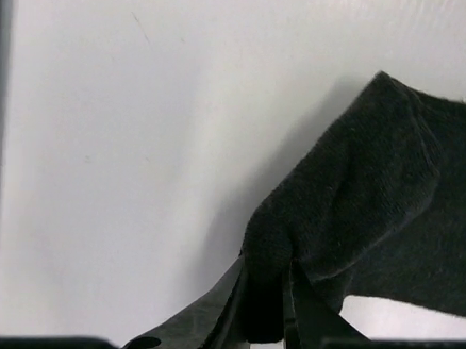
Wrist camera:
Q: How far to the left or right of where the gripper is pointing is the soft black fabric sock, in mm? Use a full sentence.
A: The side-to-side move that centers the gripper on the soft black fabric sock is 59 mm to the right.
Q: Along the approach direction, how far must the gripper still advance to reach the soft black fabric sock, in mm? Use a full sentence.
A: The soft black fabric sock lies ahead of the gripper tips, along the gripper axis, by 24 mm.
